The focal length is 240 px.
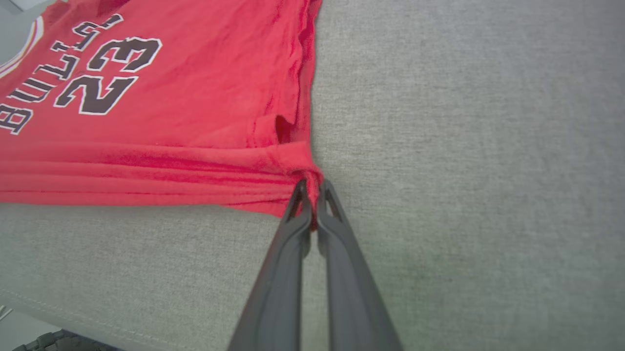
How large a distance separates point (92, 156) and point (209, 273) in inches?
4.98

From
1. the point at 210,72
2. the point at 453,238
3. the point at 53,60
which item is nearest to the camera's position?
the point at 453,238

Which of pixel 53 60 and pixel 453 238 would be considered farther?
pixel 53 60

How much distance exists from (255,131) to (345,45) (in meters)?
0.094

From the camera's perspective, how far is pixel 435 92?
5.80 inches

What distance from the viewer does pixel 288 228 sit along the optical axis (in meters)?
0.080

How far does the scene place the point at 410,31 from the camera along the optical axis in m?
0.169

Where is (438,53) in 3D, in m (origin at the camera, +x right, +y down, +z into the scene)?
(0.086, -0.081, 0.158)

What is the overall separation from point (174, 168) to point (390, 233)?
0.464ft

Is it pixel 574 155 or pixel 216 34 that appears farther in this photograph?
pixel 216 34

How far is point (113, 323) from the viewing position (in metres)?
0.143

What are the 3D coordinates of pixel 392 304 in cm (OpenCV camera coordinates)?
(4.0, 6.5, 11.6)

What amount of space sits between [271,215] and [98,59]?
23.7 cm

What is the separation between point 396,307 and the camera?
11.5 cm

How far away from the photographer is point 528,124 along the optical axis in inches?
5.17

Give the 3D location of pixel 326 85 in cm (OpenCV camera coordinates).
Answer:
(1.1, -6.0, 16.2)

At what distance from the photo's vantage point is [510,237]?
11.5 centimetres

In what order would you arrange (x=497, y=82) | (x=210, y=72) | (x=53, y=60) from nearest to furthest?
(x=497, y=82) → (x=210, y=72) → (x=53, y=60)

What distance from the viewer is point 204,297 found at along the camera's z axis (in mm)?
134

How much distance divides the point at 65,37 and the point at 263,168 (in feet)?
1.014

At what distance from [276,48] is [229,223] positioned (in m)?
0.132

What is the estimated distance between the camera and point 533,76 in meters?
0.141

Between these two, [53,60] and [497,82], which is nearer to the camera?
[497,82]
